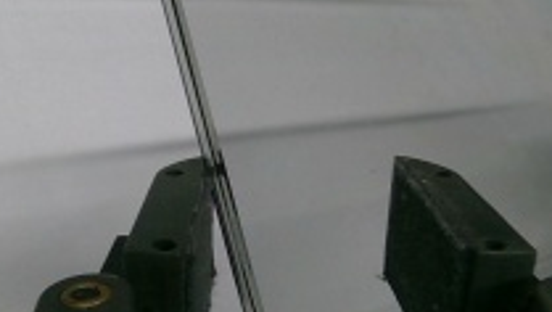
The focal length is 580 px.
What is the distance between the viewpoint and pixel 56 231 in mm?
137

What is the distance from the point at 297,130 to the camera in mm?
189

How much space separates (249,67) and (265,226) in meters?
0.059

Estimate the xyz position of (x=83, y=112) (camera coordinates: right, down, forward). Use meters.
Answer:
(-0.054, -0.012, 0.162)

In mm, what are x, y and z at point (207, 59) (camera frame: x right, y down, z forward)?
(-23, -31, 191)

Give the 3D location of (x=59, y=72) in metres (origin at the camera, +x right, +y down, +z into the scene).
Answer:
(-0.062, -0.024, 0.166)

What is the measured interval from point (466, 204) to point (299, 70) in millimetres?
120

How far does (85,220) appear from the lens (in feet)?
0.467

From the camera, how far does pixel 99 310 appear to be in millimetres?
67

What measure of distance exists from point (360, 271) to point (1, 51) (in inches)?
4.72

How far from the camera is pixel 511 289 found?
77mm

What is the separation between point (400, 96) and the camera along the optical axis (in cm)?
21.8

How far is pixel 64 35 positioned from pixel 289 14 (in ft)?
0.254

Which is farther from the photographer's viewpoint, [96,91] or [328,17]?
[328,17]

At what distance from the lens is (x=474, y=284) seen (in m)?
0.076

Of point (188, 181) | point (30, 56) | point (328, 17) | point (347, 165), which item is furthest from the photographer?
point (328, 17)

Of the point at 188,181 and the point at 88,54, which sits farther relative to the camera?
the point at 88,54

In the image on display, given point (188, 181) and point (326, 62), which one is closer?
point (188, 181)

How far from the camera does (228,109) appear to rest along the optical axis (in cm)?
18.3

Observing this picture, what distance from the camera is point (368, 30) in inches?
8.75

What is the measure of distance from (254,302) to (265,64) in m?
0.087

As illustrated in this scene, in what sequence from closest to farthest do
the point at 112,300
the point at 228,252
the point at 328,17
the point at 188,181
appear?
the point at 112,300 < the point at 188,181 < the point at 228,252 < the point at 328,17
